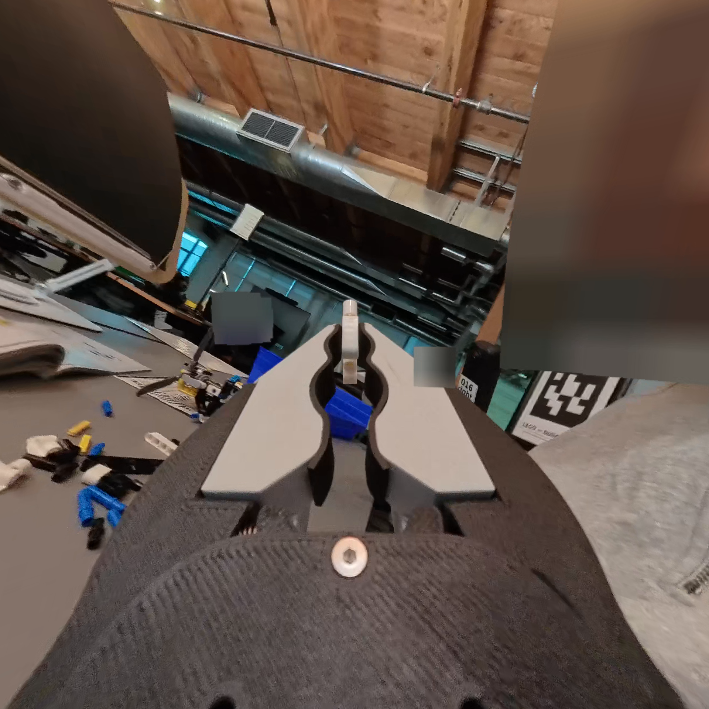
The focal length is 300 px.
The distance between the camera and pixel (9,516) comes out to 132 millimetres.
The distance between the camera and pixel (226,429) comes out to 79 millimetres.
The distance between the camera and pixel (492,219) comes out to 2752 millimetres.
The distance between the camera and pixel (293,370) comes out to 100 millimetres.
The distance between the camera and pixel (313,168) comes out to 3093 millimetres.
The distance between the camera and pixel (2,280) comes out to 483 millimetres.
Taking depth into account, pixel (313,168) and pixel (293,370) are 3587 millimetres apart.
